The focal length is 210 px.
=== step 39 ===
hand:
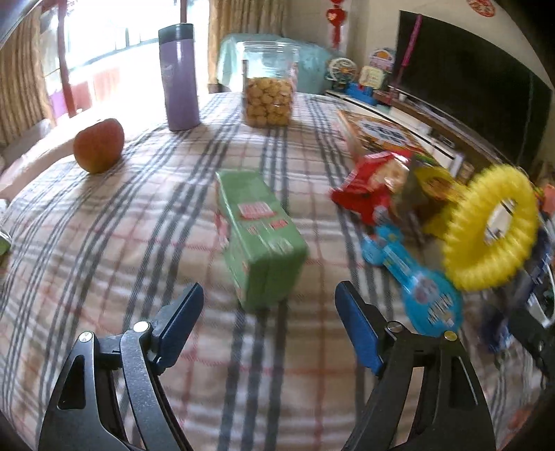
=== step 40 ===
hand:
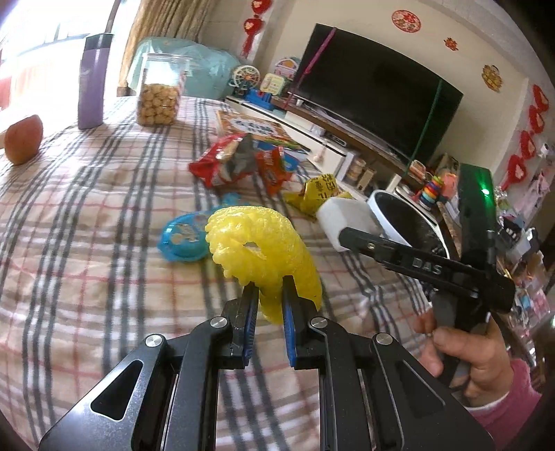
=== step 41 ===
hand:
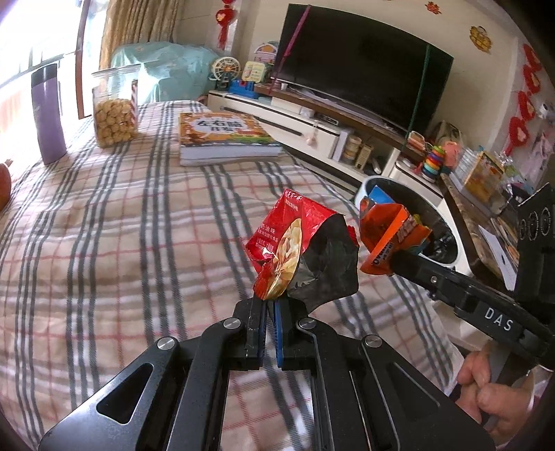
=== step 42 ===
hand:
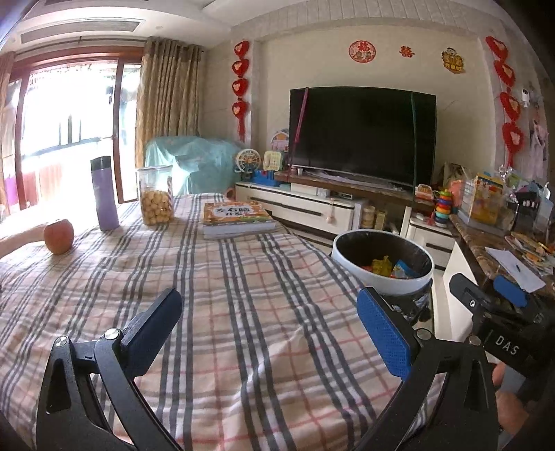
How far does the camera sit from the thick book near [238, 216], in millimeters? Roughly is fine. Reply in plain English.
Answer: The depth at the thick book near [238, 216] is 493 mm.
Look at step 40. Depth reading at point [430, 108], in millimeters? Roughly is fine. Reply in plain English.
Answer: Seen from the camera, point [430, 108] lies at a depth of 938 mm.
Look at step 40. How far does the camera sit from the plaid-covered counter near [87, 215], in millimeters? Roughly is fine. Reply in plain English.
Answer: In camera coordinates, the plaid-covered counter near [87, 215] has a depth of 152 mm.
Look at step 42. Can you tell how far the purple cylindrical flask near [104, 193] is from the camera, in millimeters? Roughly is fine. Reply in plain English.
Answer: In camera coordinates, the purple cylindrical flask near [104, 193] has a depth of 431 mm.
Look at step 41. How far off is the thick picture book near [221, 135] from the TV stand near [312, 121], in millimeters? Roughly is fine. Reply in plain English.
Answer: From the TV stand near [312, 121] to the thick picture book near [221, 135] it is 1174 mm.
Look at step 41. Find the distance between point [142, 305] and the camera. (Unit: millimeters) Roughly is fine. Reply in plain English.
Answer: Along the camera's viewing axis, point [142, 305] is 138 mm out.
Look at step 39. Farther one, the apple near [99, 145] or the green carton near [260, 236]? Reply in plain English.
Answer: From the camera's viewpoint, the farther of the apple near [99, 145] and the green carton near [260, 236] is the apple.
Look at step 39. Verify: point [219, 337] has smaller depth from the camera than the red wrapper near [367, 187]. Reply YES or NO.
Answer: YES.
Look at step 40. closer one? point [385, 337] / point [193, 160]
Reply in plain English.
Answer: Of point [385, 337] and point [193, 160], the lower depth value goes to point [385, 337].
